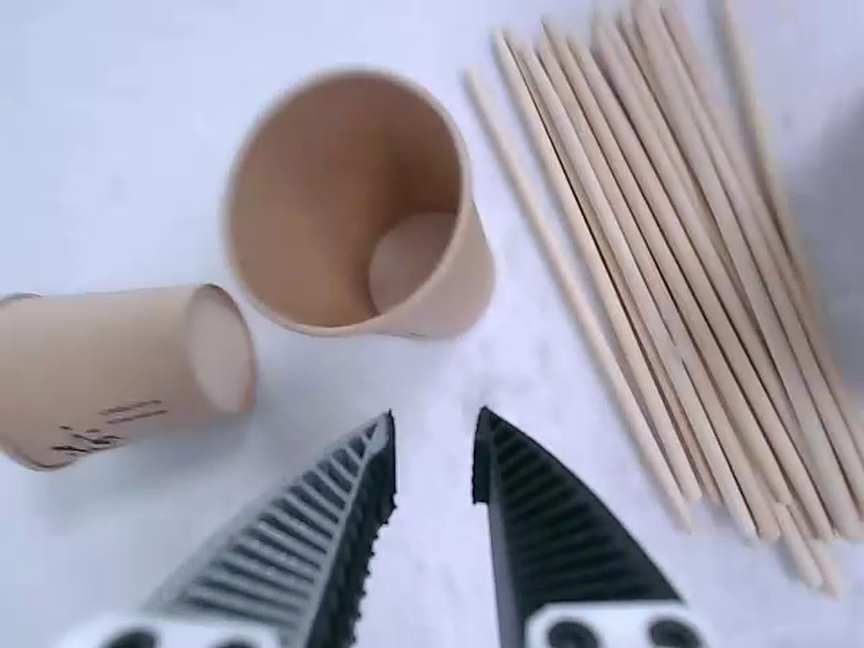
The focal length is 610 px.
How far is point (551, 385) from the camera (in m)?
0.238
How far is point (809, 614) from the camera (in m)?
0.196
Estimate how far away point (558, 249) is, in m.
0.245
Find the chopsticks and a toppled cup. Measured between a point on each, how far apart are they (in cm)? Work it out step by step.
Chopsticks: at (663, 255), depth: about 22.9 cm
Toppled cup: at (114, 366), depth: about 23.7 cm
Offset in the image plane: about 21.4 cm
Depth offset = 23.7 - 22.9 = 0.8 cm
Total distance = sqrt(offset in the image plane^2 + depth offset^2) = sqrt(21.4^2 + 0.8^2) = 21.4 cm
